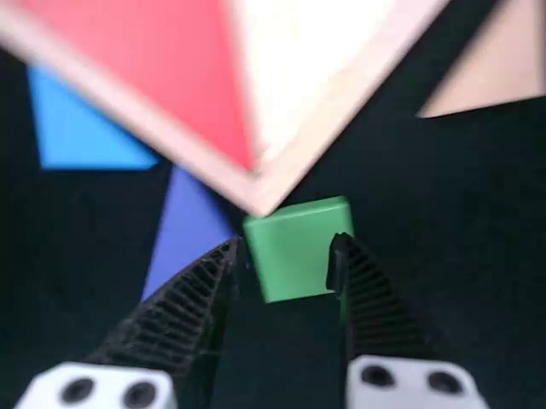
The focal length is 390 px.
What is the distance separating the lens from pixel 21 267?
156 millimetres

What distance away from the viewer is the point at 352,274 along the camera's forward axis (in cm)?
10.9

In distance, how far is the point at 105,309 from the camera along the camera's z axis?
6.43 inches

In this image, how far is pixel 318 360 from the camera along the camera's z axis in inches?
6.81

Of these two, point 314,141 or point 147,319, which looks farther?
point 314,141

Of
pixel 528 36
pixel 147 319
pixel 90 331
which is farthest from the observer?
pixel 90 331

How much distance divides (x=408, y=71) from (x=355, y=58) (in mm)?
18

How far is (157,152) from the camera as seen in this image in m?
0.140

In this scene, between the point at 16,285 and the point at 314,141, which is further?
the point at 16,285

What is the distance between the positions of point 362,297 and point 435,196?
65 millimetres

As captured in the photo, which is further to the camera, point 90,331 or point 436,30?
point 90,331

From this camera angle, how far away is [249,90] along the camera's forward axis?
0.129 m

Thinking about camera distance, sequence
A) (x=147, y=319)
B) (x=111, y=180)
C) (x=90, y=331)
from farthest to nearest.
(x=90, y=331) → (x=111, y=180) → (x=147, y=319)

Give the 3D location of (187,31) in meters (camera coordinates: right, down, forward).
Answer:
(-0.025, -0.053, 0.122)

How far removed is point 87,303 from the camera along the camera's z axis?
0.162m

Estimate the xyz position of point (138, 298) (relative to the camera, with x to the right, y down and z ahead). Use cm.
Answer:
(-5.4, 4.1, 16.1)

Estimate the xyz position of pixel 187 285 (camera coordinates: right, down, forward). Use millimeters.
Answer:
(-22, 23, 105)

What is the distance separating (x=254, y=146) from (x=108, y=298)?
90 millimetres

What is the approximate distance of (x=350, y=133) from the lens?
5.37 inches

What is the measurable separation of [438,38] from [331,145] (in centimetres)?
4.8

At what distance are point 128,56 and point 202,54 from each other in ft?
0.078

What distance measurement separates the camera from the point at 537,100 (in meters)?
0.133

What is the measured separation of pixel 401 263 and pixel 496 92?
0.230 ft
